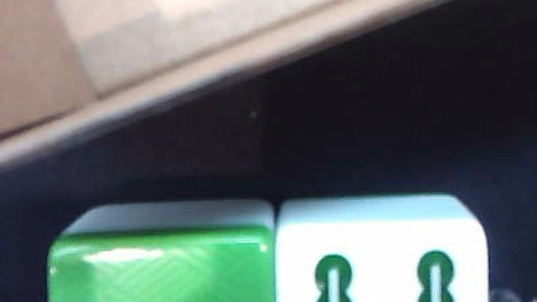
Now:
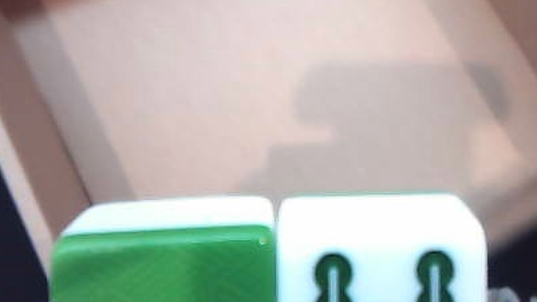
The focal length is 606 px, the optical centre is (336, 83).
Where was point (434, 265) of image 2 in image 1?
moved
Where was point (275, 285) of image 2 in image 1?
moved
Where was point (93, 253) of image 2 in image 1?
moved
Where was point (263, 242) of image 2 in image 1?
moved
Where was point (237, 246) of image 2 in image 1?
moved
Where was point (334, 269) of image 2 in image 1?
moved
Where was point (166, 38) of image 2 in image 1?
out of view
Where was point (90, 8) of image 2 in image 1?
out of view
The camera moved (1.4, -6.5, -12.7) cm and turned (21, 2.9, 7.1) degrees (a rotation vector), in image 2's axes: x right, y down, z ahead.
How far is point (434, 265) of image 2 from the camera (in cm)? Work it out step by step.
In image 1: it moved, so can't triangulate
Depth: about 9.1 cm
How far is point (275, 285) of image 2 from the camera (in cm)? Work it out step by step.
In image 1: it moved, so can't triangulate
Depth: about 8.9 cm
